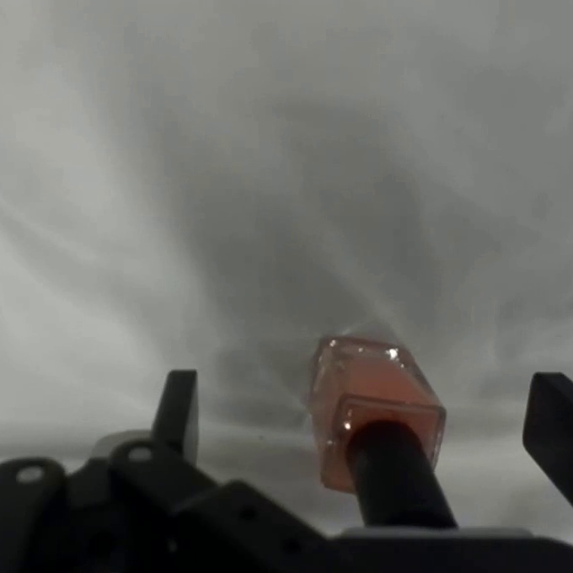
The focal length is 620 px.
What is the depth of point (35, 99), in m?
0.169
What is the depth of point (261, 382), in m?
0.192
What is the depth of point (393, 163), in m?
0.171
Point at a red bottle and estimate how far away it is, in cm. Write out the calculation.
Location: (370, 386)
Endpoints: (313, 419), (436, 397)
Size in pixels = sqrt((436 - 313)**2 + (419 - 397)**2) = 125 px
Real size ~ 3.4 cm
Distance = focal length * real size / size in pixels = 620 * 3.4 / 125 = 16.9 cm
